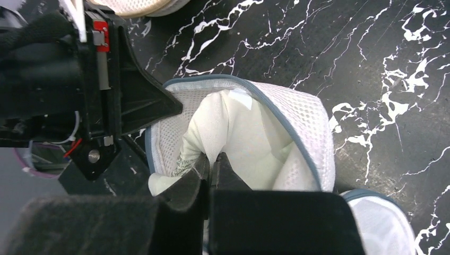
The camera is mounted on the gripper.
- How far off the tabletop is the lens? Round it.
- The camera is at 28 cm.
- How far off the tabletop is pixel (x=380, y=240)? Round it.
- Its height is 3 cm.
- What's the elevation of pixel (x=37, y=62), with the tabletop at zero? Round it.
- Its height is 18 cm.
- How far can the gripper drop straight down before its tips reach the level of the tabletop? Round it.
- The tips are 14 cm up.
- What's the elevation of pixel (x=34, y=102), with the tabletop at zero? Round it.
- Its height is 17 cm.
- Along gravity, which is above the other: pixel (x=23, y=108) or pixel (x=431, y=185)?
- It's pixel (x=23, y=108).
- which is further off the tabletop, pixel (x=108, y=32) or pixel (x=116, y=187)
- Pixel (x=108, y=32) is higher.
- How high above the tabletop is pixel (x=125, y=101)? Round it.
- Its height is 11 cm.
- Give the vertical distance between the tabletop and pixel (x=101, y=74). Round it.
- Its height is 15 cm.
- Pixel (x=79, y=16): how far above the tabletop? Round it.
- Its height is 18 cm.
